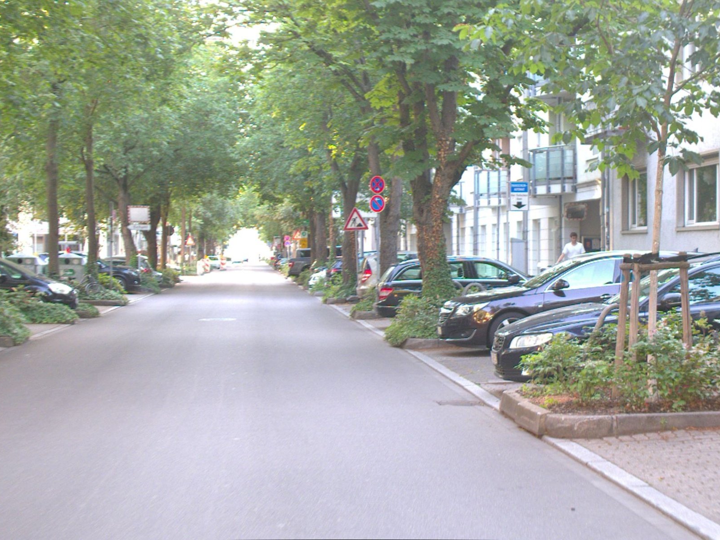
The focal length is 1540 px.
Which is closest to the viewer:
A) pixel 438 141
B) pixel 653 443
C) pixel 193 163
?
pixel 653 443

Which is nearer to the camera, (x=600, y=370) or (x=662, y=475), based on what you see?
(x=662, y=475)

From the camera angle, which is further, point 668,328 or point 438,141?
point 438,141

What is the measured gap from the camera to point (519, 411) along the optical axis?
14.8 m

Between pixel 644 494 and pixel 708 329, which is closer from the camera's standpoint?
pixel 644 494

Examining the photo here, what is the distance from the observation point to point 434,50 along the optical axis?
76.7ft

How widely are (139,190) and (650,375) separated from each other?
54181 mm

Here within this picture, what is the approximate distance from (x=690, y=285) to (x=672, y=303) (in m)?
2.18

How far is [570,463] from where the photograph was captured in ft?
38.9

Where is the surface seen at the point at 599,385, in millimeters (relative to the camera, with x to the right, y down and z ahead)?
(2042, 978, 13154)

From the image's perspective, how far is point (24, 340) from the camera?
1043 inches

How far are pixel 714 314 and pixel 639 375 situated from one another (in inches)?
108

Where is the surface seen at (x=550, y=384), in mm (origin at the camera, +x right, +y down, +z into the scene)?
(1833, 1099, 14858)

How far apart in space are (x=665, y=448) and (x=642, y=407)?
0.85 m

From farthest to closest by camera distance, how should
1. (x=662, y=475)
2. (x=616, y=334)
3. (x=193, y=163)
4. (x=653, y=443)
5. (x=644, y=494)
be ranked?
1. (x=193, y=163)
2. (x=616, y=334)
3. (x=653, y=443)
4. (x=662, y=475)
5. (x=644, y=494)

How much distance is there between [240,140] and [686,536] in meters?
63.1

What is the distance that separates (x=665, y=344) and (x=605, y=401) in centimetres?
104

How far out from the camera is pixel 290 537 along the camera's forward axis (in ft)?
28.0

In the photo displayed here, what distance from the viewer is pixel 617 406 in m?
13.5

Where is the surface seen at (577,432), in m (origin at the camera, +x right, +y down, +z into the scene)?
(1.80, 1.34, 12.79)

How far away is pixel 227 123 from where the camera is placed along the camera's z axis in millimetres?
64421

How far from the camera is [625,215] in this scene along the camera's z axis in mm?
39097

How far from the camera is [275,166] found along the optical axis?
71.5 meters
